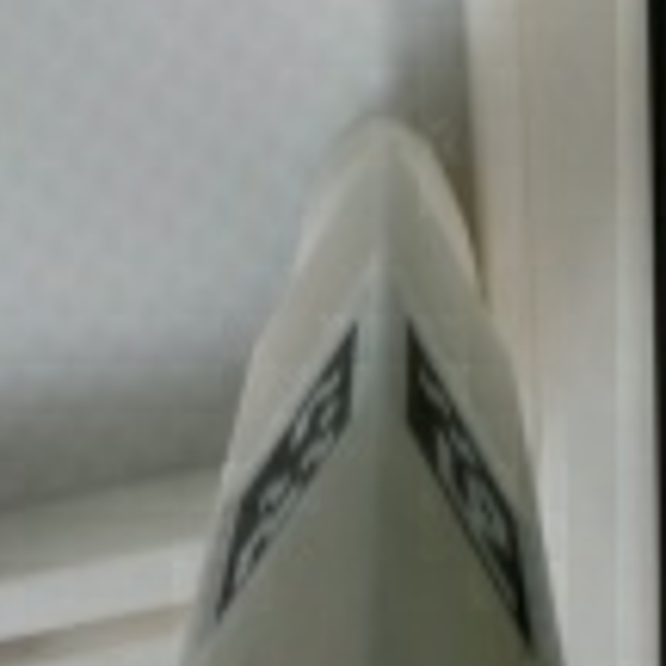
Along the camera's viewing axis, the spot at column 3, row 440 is 20.5 cm out.
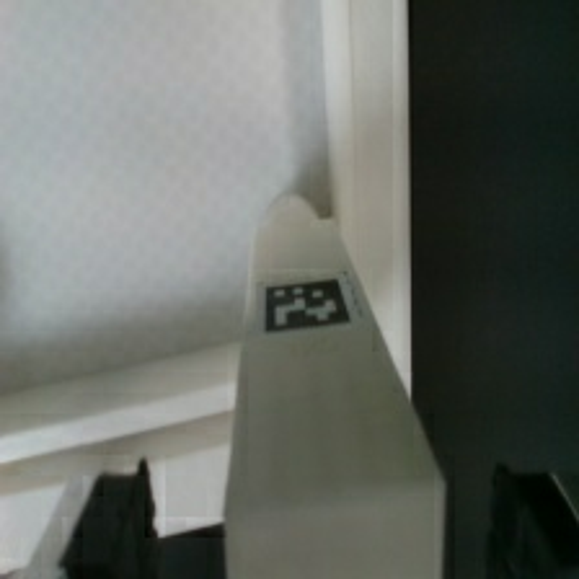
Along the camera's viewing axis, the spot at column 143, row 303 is 18.3 cm out.
